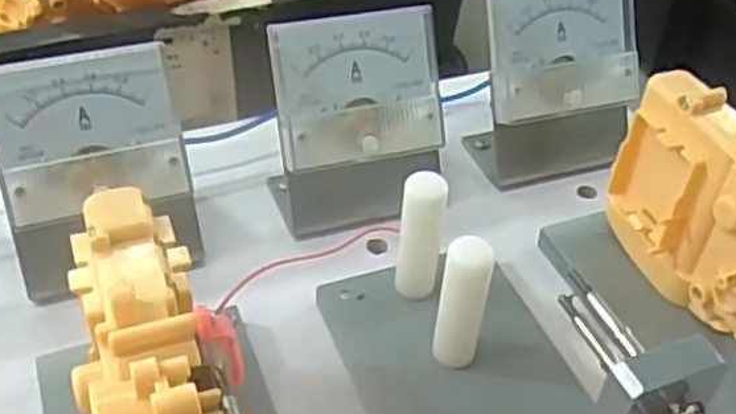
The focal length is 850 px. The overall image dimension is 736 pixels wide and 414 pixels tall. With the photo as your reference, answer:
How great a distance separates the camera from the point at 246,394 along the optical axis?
27.3cm

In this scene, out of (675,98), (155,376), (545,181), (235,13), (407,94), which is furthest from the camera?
(235,13)

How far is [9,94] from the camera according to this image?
0.287 metres

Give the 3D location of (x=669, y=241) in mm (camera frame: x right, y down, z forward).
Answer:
(107, 12, 302)

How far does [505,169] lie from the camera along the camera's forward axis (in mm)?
369

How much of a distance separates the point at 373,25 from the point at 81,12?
0.580 ft

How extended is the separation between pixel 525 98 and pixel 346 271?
0.103 m

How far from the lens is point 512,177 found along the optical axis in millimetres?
370

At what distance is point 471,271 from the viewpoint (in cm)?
25.9

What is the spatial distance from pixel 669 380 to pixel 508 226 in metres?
0.154

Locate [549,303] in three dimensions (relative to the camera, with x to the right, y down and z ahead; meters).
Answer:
(0.070, 0.037, 0.329)

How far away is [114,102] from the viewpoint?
30.1 cm

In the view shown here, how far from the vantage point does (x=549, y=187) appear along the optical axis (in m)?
0.372

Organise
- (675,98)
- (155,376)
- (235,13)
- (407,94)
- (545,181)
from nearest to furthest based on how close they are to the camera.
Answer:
(155,376), (675,98), (407,94), (545,181), (235,13)

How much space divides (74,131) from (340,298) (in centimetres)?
11.2

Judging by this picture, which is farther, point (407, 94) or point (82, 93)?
point (407, 94)

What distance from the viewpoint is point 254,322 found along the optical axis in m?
0.309

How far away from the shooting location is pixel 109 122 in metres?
0.302

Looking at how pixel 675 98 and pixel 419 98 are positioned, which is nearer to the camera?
pixel 675 98

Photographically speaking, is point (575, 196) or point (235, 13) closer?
point (575, 196)

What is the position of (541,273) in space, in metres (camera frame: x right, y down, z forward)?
(0.069, 0.026, 0.337)

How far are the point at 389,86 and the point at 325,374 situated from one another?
0.115 metres

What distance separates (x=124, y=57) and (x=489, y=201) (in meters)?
0.163
